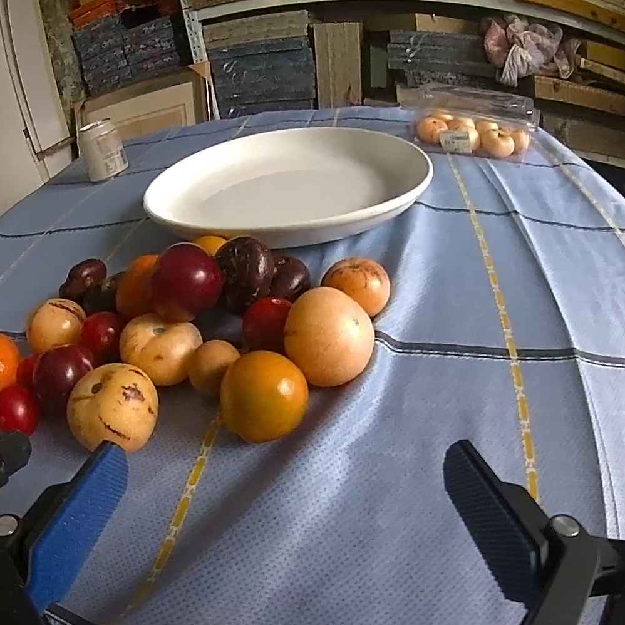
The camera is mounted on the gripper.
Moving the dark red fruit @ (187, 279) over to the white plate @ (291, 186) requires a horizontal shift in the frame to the right.
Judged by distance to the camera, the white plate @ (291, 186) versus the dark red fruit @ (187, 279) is farther.
